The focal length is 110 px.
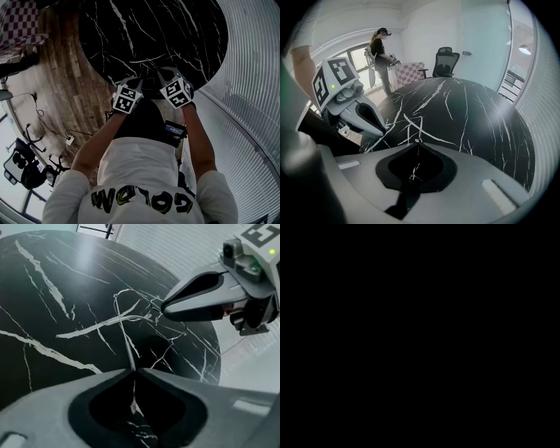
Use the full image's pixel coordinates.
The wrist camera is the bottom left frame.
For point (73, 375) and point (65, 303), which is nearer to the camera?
point (73, 375)

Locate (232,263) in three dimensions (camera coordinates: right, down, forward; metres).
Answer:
(0.121, -0.085, 0.101)

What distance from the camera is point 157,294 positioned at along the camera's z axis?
296mm

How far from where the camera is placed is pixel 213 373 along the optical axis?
21.0cm

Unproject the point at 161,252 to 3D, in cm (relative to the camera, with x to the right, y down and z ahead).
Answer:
(14.1, -50.4, 56.6)

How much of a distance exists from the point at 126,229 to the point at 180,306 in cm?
90.2

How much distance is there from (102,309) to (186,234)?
2.133 ft

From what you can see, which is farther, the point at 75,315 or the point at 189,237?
the point at 189,237

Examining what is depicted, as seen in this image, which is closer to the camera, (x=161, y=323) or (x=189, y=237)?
(x=161, y=323)

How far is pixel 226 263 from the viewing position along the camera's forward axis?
111 mm

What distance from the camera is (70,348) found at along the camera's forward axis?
11.7 centimetres

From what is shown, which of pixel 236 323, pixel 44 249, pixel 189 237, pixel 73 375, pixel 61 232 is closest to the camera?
pixel 73 375

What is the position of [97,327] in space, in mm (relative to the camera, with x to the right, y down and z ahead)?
(-60, -10, 149)

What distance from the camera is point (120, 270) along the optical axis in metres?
0.289

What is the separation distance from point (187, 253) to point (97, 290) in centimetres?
58.1

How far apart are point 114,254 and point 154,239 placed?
395mm

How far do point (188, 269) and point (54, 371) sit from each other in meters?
0.689

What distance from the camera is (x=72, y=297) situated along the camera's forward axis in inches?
6.16

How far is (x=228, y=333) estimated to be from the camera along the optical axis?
1.753 ft

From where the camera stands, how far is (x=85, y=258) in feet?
0.801

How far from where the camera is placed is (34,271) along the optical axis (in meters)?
0.142

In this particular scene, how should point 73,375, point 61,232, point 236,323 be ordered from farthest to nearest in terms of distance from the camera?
point 61,232, point 236,323, point 73,375

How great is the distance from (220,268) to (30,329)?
0.262 meters
